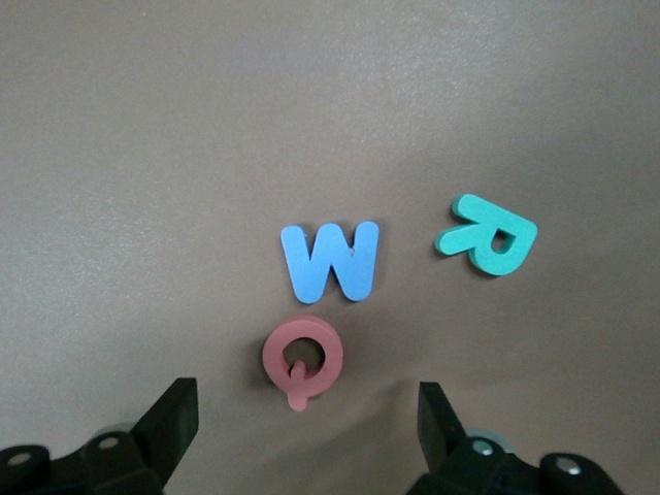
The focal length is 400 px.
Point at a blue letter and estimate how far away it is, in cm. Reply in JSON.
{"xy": [354, 263], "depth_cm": 15.6}
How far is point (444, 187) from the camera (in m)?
0.160
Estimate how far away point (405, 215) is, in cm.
16.1
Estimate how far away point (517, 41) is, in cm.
15.4
